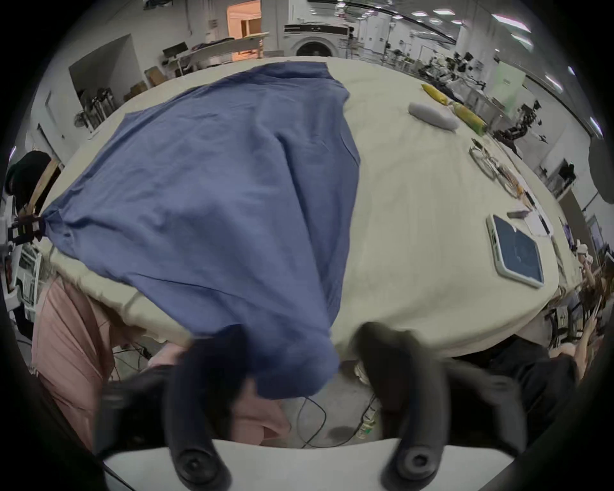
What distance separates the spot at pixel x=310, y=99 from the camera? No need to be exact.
9 in

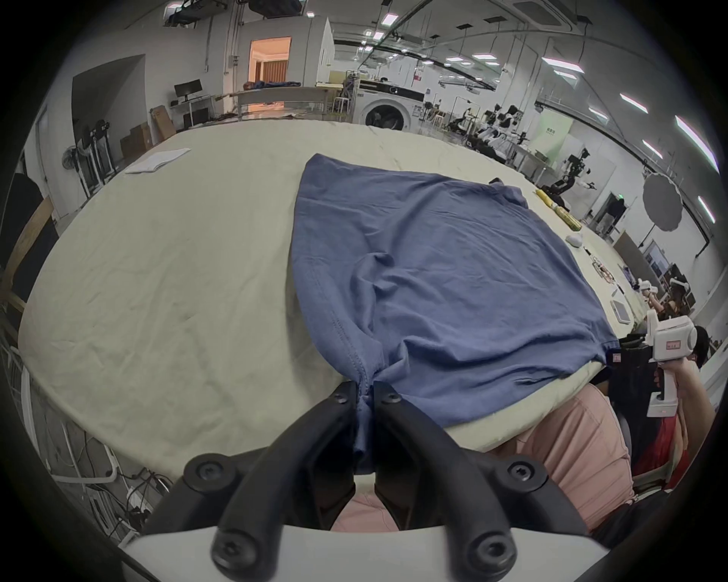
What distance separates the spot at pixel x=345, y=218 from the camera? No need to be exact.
11 in

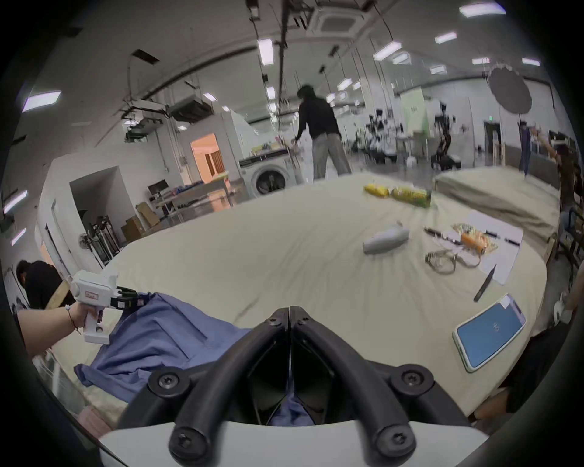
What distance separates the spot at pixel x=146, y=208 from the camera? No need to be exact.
165 in

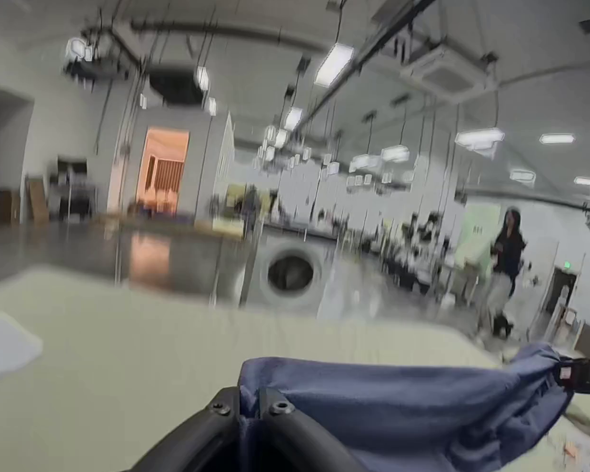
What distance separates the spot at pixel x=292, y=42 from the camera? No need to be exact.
152 in

